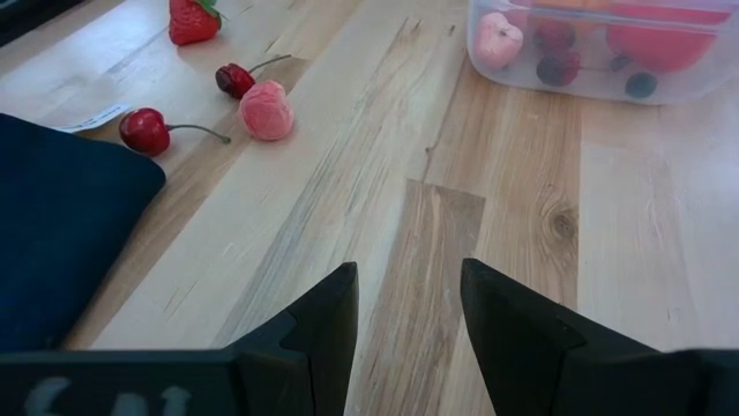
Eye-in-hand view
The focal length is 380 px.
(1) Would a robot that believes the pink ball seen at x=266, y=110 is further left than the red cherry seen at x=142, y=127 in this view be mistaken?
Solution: yes
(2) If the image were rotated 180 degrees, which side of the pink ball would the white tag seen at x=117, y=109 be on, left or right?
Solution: right
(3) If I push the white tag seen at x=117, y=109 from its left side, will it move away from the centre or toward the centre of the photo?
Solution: toward the centre
